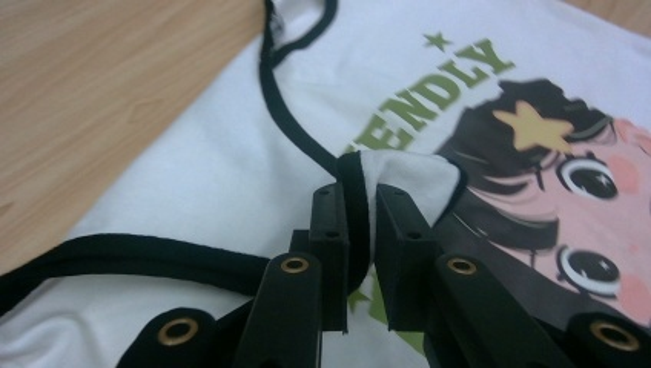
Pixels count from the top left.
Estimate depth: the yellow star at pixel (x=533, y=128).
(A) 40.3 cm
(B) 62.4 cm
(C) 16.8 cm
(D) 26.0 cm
(C)
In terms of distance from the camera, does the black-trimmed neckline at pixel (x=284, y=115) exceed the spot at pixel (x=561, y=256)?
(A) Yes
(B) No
(A)
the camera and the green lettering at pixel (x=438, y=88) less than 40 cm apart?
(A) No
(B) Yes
(B)
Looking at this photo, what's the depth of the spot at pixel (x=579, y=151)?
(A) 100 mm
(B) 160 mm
(B)
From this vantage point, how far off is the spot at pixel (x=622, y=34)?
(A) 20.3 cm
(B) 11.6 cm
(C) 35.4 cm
(A)
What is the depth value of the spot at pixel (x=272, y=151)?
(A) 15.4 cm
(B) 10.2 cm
(A)
